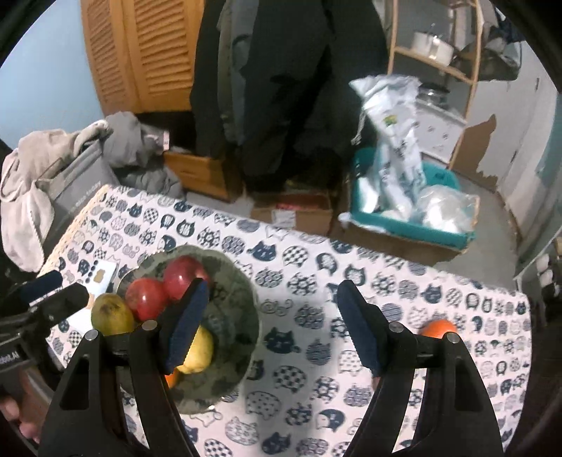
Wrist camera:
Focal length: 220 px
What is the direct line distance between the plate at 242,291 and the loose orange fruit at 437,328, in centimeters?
I get 29.6 cm.

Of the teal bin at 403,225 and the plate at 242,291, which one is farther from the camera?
The teal bin is further away.

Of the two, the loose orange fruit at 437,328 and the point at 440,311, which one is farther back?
the point at 440,311

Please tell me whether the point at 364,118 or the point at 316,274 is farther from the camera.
I'd go with the point at 364,118.

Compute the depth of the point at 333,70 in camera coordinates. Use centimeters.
Roughly 37.7 cm from the viewpoint.

